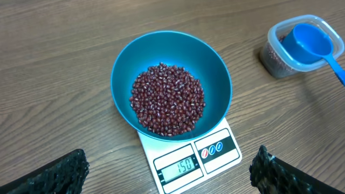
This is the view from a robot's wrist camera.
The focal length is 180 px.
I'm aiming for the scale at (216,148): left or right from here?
right
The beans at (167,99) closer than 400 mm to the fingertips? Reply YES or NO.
YES
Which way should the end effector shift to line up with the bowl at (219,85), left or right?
right
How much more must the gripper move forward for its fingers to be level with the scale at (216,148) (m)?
0.157 m
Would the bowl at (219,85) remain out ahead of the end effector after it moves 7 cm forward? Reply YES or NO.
YES
